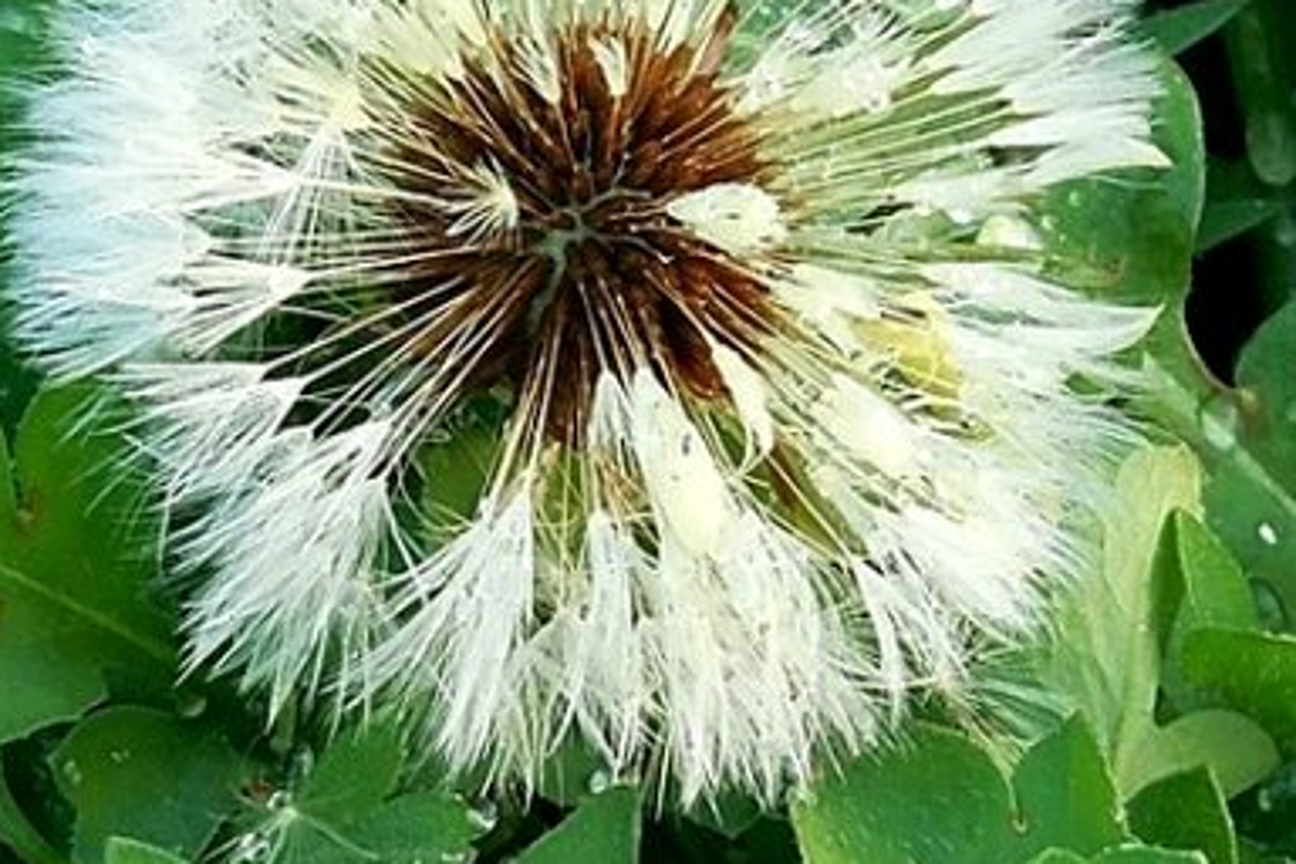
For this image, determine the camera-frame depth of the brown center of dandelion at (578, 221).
The range from the camera to the brown center of dandelion at (578, 221) is 209 millimetres.
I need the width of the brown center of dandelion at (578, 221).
A gripper closing on the brown center of dandelion at (578, 221) needs an opening of about 16 millimetres.
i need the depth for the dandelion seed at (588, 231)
Along the camera's viewing axis, the dandelion seed at (588, 231) is 209 millimetres out.
